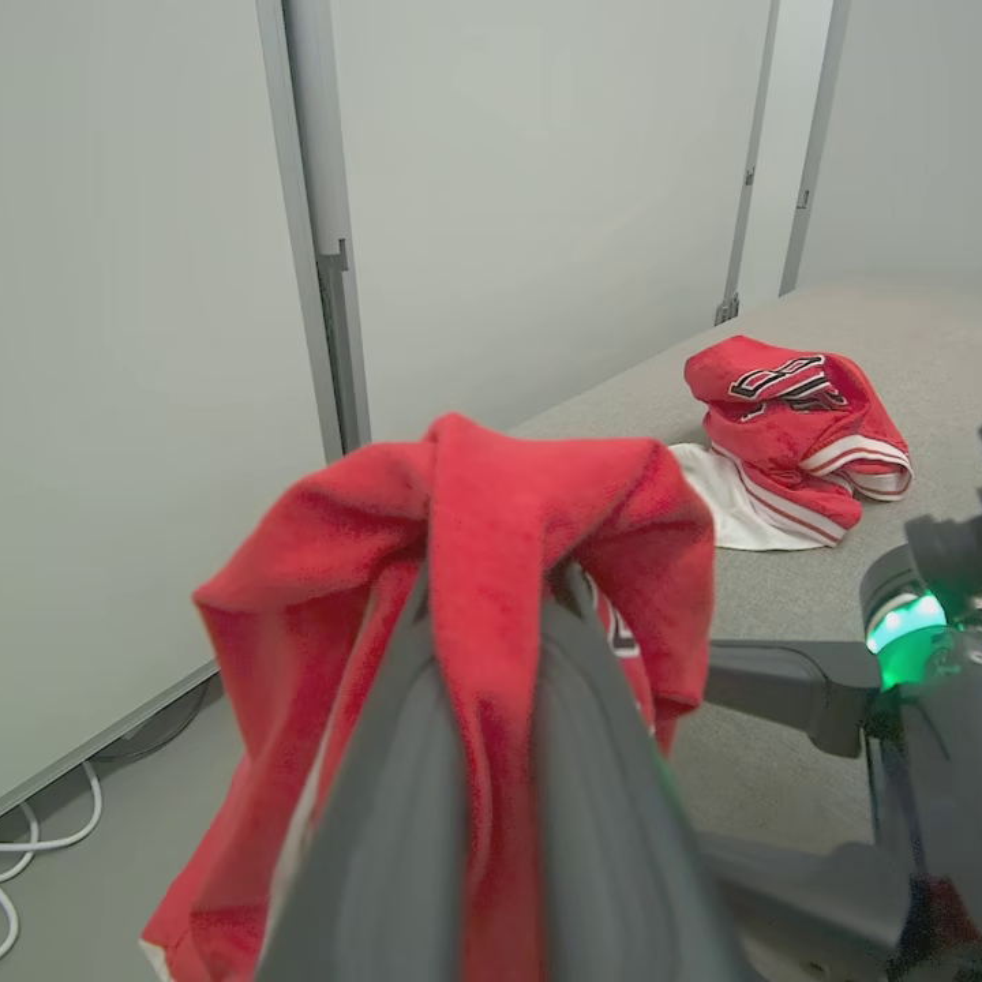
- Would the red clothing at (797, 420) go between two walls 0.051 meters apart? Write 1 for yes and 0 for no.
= 0
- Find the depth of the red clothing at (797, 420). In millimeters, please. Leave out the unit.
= 454
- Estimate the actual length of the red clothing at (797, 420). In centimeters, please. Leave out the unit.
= 16.2
